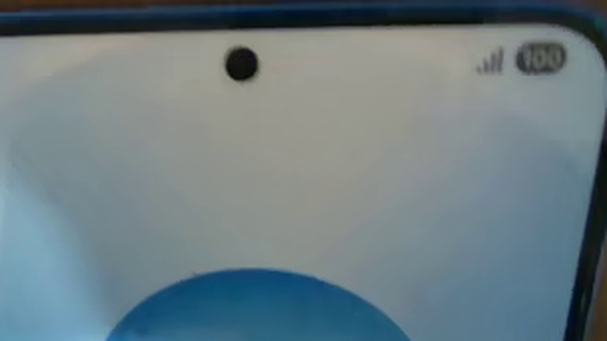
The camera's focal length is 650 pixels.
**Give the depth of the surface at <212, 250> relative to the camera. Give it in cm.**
7cm from the camera.

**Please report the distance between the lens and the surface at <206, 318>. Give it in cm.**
Somewhere near 7cm.

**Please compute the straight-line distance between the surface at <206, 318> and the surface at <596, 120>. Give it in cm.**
~5cm

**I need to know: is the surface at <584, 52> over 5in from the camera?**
no

